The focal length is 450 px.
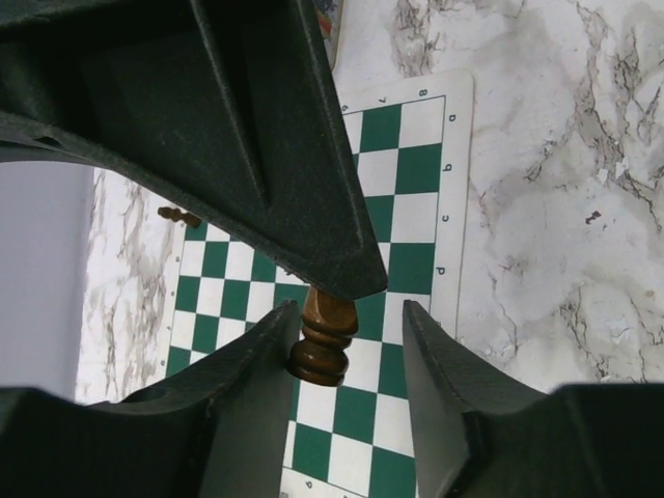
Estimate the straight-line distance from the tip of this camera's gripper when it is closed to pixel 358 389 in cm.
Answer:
20.5

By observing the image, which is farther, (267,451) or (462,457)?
(267,451)

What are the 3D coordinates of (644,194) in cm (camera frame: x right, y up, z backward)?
(17.9, 3.1, -24.0)

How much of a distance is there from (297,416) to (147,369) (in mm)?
221

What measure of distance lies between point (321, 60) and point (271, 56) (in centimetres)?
1.3

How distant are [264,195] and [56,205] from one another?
24.79 inches

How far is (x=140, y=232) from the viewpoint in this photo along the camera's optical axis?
1.837 ft

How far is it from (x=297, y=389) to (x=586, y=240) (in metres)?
0.246

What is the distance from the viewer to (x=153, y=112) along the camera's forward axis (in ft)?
0.364

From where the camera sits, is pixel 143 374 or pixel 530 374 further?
pixel 143 374

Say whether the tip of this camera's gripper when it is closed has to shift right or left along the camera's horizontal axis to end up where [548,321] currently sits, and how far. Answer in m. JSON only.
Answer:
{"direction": "right", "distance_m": 0.125}

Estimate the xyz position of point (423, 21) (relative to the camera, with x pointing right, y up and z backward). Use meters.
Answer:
(0.073, 0.181, -0.353)

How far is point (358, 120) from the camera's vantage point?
376 millimetres

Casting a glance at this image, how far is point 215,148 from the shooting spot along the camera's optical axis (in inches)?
4.42

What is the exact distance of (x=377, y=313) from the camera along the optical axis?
336 mm

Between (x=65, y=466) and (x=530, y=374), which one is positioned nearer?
(x=65, y=466)

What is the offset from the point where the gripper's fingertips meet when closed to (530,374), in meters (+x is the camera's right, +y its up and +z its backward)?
(0.115, -0.056, -0.115)

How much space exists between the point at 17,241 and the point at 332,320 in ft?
2.015

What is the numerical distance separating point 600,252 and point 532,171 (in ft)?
0.220

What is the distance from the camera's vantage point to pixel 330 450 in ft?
1.125

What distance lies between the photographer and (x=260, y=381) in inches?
3.31

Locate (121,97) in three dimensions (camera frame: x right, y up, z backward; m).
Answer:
(-0.049, 0.036, -0.110)

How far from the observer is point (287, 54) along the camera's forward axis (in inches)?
4.26

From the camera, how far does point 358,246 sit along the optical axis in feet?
0.381

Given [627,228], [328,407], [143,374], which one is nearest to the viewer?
[627,228]

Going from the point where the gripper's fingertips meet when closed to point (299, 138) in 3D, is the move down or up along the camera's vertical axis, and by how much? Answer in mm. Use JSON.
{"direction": "up", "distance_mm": 48}

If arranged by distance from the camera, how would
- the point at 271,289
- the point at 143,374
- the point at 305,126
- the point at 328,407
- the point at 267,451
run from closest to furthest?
the point at 267,451
the point at 305,126
the point at 328,407
the point at 271,289
the point at 143,374
